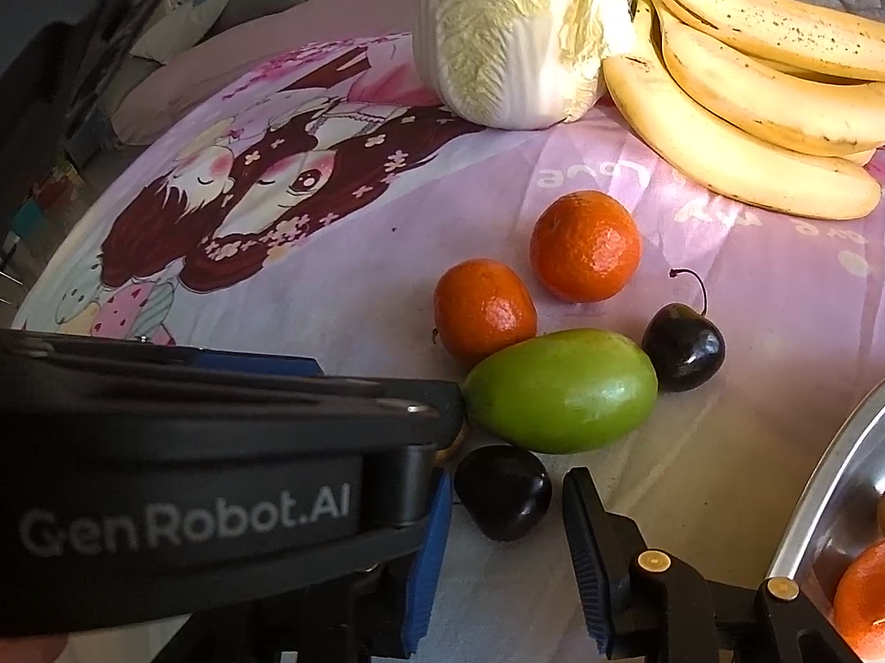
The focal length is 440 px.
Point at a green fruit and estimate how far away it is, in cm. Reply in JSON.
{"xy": [571, 391], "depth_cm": 11.1}
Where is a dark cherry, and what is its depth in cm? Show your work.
Pixel: (503, 487)
Edge pixels: (478, 448), (532, 528)
Size in pixels = √((532 - 478)² + (528 - 448)²) = 97 px
True size ≈ 2.6 cm
Distance from the camera = focal length · true size / size in pixels = 440 · 2.6 / 97 = 11.8 cm
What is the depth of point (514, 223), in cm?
17.9
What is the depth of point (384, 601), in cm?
6.9
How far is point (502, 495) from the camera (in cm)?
11.0
